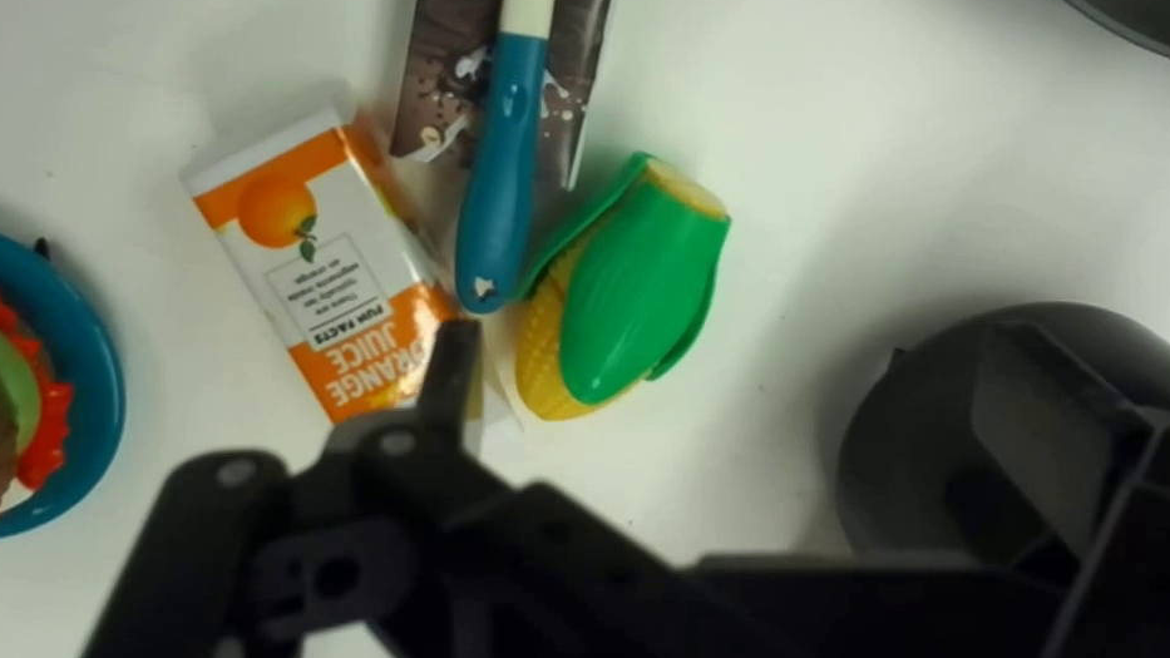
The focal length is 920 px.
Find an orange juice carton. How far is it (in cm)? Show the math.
Position in the image: (292, 265)
Endpoints: (259, 303), (399, 215)
Apparent size = √((399 - 259)² + (303 - 215)²) = 165 px
True size ≈ 3.8 cm
Distance from the camera = focal length · true size / apparent size = 920 · 3.8 / 165 = 21.2 cm
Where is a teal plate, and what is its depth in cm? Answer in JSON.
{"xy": [100, 384], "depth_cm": 24.7}
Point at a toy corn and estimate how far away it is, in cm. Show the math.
Position in the image: (640, 295)
Endpoints: (537, 417), (697, 183)
Apparent size = √((697 - 537)² + (417 - 183)²) = 283 px
True size ≈ 7.2 cm
Distance from the camera = focal length · true size / apparent size = 920 · 7.2 / 283 = 23.4 cm
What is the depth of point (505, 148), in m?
0.215
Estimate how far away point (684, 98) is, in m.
0.254
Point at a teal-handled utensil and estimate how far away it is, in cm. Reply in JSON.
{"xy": [500, 156], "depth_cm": 21.5}
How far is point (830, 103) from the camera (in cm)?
25.9
